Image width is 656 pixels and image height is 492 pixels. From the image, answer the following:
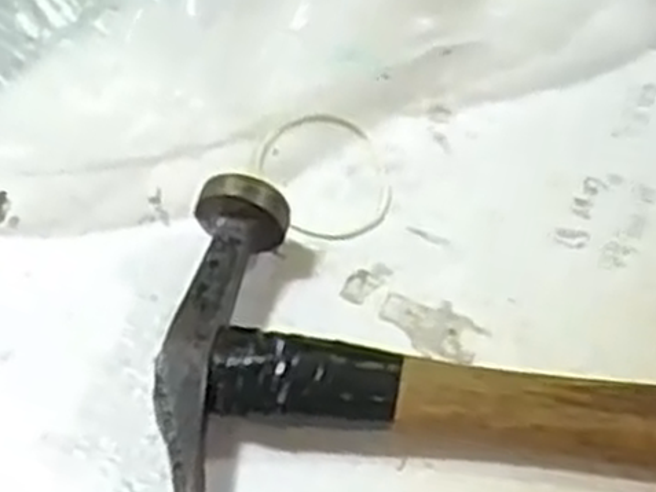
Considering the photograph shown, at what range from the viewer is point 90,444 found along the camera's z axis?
0.994 ft

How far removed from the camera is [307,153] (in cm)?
36.6

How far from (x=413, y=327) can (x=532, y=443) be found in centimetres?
5.3

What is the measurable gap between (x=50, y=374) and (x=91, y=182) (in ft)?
0.229

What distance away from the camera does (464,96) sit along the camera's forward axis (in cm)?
38.3

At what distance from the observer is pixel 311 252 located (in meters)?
0.342

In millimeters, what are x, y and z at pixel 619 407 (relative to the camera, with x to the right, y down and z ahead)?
(77, 43, 290)

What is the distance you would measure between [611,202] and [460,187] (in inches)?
1.94

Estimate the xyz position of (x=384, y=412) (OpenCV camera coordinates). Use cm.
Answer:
(1.5, 4.5, 29.4)

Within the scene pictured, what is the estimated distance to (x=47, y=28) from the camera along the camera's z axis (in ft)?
1.256

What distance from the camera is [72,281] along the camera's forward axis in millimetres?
334

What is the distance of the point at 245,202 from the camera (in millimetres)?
323

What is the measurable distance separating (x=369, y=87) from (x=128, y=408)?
0.467 feet

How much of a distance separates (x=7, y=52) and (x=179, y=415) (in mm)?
160

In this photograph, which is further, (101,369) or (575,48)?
(575,48)

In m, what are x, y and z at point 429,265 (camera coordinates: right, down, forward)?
(0.032, 0.006, 0.340)

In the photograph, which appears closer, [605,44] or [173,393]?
[173,393]

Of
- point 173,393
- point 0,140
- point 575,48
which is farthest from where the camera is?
point 575,48

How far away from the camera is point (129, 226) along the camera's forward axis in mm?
347

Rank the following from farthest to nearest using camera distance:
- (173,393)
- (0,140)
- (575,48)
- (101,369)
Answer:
(575,48), (0,140), (101,369), (173,393)

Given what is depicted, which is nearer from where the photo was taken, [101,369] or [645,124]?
[101,369]

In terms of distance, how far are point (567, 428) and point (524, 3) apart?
0.179 m

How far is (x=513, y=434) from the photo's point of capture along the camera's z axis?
0.293 meters
